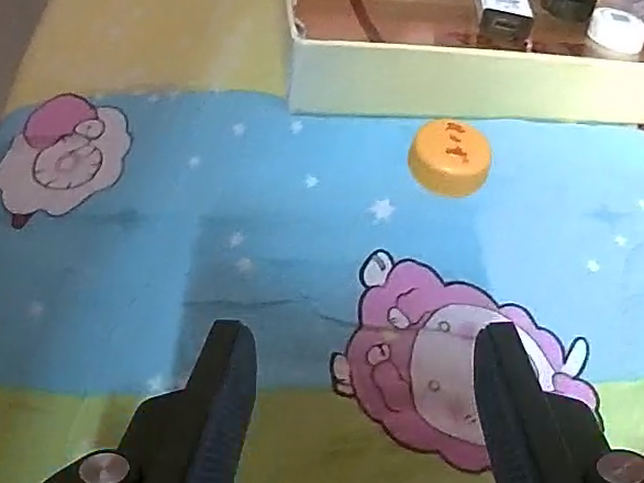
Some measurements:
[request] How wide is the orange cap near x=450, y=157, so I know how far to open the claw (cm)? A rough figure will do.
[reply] 3 cm
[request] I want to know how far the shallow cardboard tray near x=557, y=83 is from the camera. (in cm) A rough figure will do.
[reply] 27 cm
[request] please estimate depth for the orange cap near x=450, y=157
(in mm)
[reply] 238 mm
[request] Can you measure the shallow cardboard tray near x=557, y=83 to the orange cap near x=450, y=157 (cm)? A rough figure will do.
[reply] 6 cm
